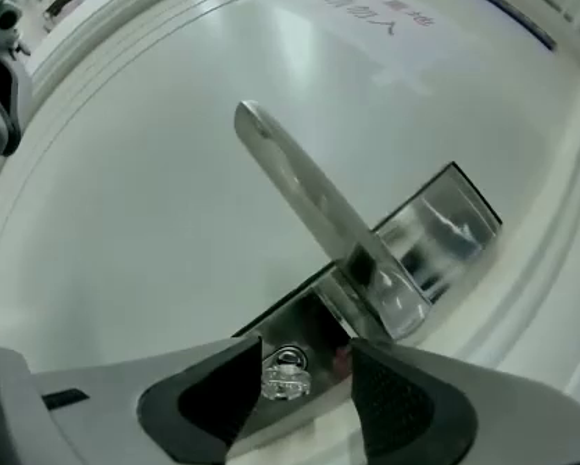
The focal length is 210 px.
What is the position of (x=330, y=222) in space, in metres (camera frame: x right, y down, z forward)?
(0.016, -0.004, 0.082)

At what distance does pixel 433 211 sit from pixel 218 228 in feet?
0.553

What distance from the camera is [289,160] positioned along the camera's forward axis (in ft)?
0.287

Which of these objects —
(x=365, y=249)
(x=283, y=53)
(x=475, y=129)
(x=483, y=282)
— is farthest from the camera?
(x=283, y=53)

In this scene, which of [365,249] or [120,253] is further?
[120,253]

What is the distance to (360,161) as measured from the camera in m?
0.160

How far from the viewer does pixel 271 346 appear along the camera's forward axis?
0.432 ft

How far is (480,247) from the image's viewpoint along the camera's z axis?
127 mm

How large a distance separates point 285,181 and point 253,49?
232mm

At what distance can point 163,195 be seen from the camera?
17.8 cm

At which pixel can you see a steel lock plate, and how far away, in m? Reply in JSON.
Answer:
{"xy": [435, 232], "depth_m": 0.135}

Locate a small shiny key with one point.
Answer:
(282, 374)

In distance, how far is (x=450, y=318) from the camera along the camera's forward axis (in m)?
0.119

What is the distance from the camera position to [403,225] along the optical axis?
14.1 centimetres

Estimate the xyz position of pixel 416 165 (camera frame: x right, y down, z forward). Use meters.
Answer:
(0.105, -0.056, 0.153)

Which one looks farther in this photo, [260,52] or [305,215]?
[260,52]

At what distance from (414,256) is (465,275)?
46 mm

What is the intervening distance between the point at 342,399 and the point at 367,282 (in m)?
0.103

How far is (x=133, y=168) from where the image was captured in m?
0.190

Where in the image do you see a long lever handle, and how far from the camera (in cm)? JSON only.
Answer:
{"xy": [303, 196], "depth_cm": 8.7}
